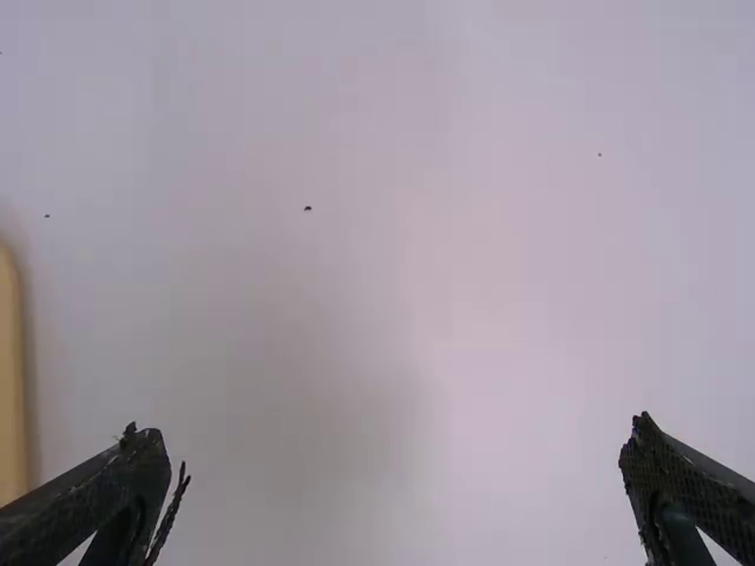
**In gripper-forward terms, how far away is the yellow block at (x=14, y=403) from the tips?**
7.1 centimeters

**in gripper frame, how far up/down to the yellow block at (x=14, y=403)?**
4.8 centimeters down

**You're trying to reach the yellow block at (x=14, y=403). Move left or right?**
left

